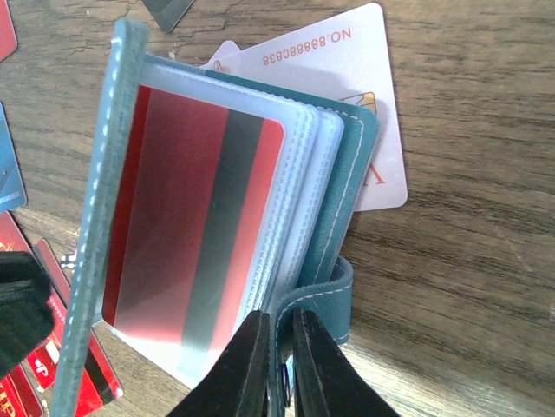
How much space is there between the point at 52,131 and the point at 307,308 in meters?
0.143

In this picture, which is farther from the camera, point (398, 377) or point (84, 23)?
point (84, 23)

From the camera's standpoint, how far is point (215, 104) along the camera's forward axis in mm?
86

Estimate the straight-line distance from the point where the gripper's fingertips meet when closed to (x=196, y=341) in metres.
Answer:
0.026

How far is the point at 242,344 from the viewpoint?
0.072 meters

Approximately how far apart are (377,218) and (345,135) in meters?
0.026

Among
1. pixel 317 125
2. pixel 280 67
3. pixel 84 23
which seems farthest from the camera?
pixel 84 23

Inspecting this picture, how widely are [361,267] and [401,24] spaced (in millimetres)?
66

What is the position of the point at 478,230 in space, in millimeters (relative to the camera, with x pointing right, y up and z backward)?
(51, -6, -85)

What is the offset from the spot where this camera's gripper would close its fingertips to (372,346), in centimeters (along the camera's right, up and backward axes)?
(2.7, -0.7, -0.6)

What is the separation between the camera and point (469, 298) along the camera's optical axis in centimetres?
8.8

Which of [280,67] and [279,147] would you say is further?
[280,67]

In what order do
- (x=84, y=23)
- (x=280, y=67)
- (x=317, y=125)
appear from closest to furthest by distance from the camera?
(x=317, y=125)
(x=280, y=67)
(x=84, y=23)

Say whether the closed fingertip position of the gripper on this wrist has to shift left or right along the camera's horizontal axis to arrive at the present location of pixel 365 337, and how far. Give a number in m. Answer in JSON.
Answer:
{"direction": "right", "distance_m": 0.025}

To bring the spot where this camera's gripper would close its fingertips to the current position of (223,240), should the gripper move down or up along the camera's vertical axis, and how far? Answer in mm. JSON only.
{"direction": "up", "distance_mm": 26}

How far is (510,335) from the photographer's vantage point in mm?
85

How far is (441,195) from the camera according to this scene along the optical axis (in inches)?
3.45

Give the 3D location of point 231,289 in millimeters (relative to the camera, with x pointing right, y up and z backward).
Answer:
(-12, -22, -93)

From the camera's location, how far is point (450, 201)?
87 millimetres

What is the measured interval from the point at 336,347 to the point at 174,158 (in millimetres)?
62

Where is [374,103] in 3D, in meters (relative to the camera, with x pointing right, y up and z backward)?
(0.027, 0.028, -0.091)

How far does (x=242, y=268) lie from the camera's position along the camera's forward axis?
0.091m

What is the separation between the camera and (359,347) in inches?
4.04

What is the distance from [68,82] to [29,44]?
0.103 feet

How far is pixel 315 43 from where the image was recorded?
0.096 meters

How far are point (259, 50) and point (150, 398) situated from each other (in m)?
0.148

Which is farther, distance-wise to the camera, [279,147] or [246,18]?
[246,18]
